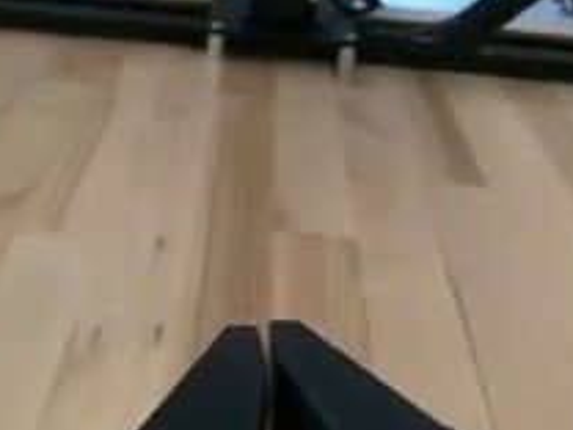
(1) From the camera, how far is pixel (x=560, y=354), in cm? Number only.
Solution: 42.1
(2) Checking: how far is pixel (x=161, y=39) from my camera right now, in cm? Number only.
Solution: 74.1
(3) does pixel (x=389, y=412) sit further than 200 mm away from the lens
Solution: No
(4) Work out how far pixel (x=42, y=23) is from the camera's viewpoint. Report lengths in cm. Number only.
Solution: 72.8
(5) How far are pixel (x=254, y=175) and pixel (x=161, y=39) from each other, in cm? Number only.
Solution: 24.8
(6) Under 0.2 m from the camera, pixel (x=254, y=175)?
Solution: No
